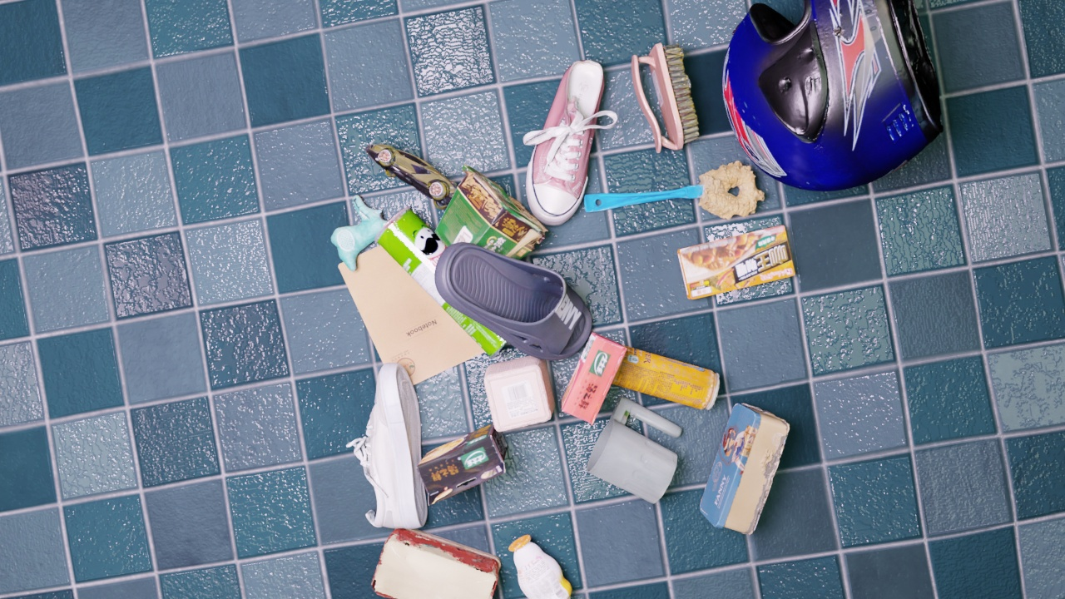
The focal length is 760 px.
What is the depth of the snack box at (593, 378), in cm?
105.1
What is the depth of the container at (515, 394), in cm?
106.2
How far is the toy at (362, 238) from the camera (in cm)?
110.8
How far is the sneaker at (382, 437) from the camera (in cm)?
108.5
